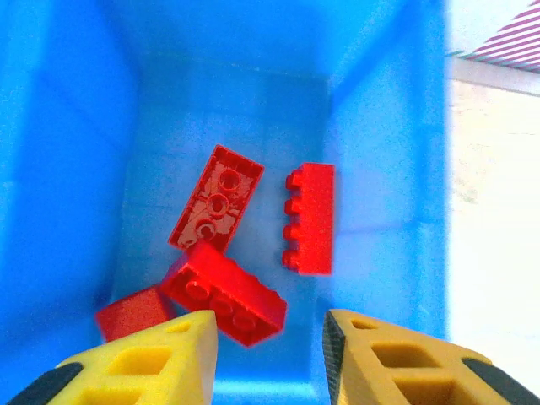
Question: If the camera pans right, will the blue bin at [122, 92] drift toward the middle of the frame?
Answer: no

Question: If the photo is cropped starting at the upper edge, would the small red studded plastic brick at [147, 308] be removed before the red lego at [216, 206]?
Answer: no

